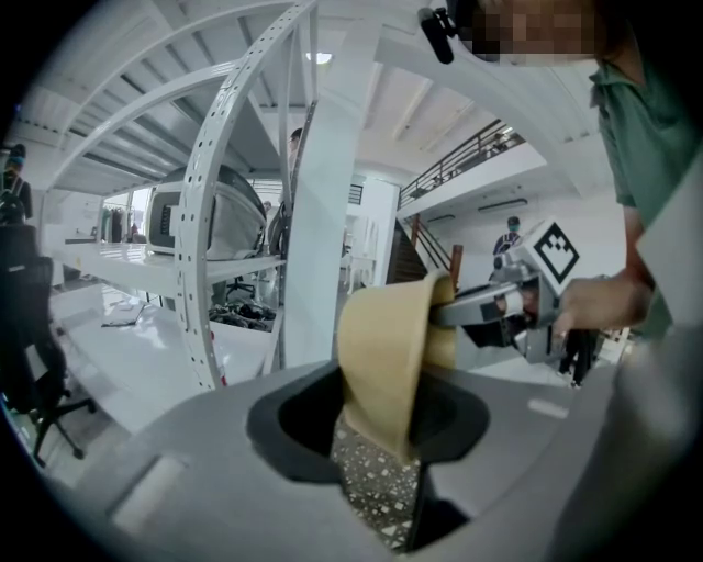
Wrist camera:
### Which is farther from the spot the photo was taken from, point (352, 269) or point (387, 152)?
Point (387, 152).

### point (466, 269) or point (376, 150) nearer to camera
Point (466, 269).

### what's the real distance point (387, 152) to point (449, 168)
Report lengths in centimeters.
Approximately 262 cm.

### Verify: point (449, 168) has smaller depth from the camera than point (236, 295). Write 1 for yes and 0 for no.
0

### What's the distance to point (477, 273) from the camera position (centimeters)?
Approximately 351 cm.

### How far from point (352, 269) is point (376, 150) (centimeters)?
Approximately 465 cm.

